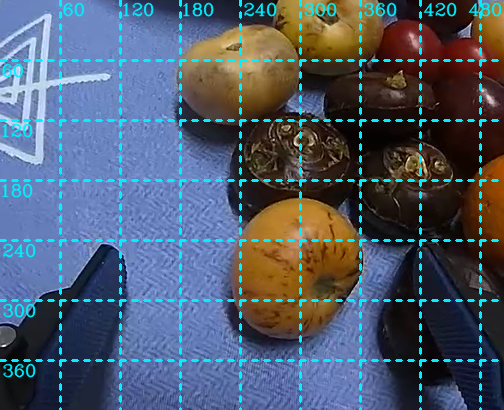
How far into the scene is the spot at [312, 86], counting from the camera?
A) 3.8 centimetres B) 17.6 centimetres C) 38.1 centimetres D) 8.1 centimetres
B
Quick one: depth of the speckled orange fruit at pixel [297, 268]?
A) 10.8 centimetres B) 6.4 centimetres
A
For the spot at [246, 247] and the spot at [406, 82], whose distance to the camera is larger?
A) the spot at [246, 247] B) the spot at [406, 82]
B
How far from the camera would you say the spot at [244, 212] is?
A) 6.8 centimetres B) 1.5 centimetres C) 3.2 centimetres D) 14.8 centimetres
D
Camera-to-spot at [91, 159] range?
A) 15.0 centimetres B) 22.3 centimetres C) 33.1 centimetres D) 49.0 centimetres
A
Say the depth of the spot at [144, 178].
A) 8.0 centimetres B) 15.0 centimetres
B
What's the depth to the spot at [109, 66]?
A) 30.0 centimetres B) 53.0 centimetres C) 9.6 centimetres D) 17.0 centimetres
D
